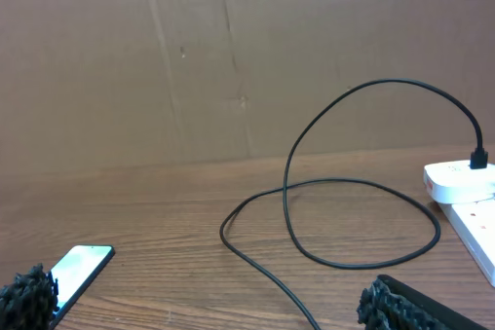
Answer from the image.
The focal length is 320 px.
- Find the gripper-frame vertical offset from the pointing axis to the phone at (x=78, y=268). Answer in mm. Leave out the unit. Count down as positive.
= 220
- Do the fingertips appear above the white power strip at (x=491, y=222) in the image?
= no
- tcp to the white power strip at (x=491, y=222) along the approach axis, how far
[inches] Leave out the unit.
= 7.8
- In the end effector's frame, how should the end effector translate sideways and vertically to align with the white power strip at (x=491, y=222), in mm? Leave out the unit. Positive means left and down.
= (-276, 105)
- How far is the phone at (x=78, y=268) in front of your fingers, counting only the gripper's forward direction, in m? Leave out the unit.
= 0.260
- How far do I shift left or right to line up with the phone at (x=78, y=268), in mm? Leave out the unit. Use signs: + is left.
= 189
